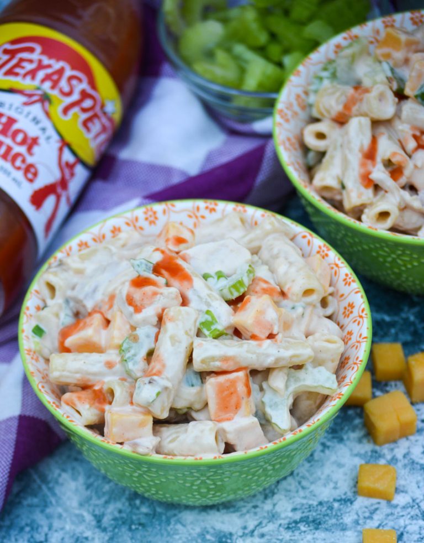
**Question:** open gripper how much for the cheese cube on table at pixel 390,417?
**Answer:** The cheese cube on table at pixel 390,417 has a width of 0.017 meters.

**Question:** how wide the green bowl with floral rim at pixel 217,468 is?
**Answer:** The green bowl with floral rim at pixel 217,468 measures 0.108 meters across.

**Question:** how long the cooked pasta tube at pixel 248,354 is?
**Answer:** The span of the cooked pasta tube at pixel 248,354 along its longest direction is 0.039 meters.

**Question:** Does the glass bowl at pixel 220,94 or the cooked pasta tube at pixel 248,354 sit farther from the camera?
**Answer:** For the glass bowl at pixel 220,94 versus the cooked pasta tube at pixel 248,354, the deeper object is the glass bowl.

**Question:** In the real world, how long is the green celery slice at pixel 137,350?
**Answer:** The physical length of the green celery slice at pixel 137,350 comes to roughly 0.017 meters.

**Question:** What depth does the camera see the green bowl with floral rim at pixel 217,468 at?
**Answer:** Along the camera's viewing axis, the green bowl with floral rim at pixel 217,468 is 0.345 meters out.

**Question:** Estimate how far from the lens the green celery slice at pixel 137,350 is.
**Answer:** In camera coordinates, the green celery slice at pixel 137,350 has a depth of 0.361 meters.

